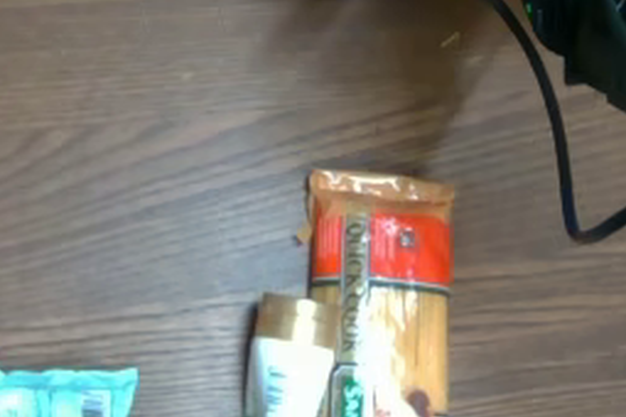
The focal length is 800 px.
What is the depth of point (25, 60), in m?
0.526
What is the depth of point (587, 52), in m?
0.343
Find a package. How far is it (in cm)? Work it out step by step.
Location: (381, 212)
Edges: (330, 386), (445, 389)
Span in the image = sqrt((445 - 330)**2 + (389 - 386)**2) = 115 px
True span ~ 7.2 cm
Depth = focal length * true span / span in the image = 800 * 7.2 / 115 = 50.1 cm
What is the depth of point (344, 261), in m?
0.497
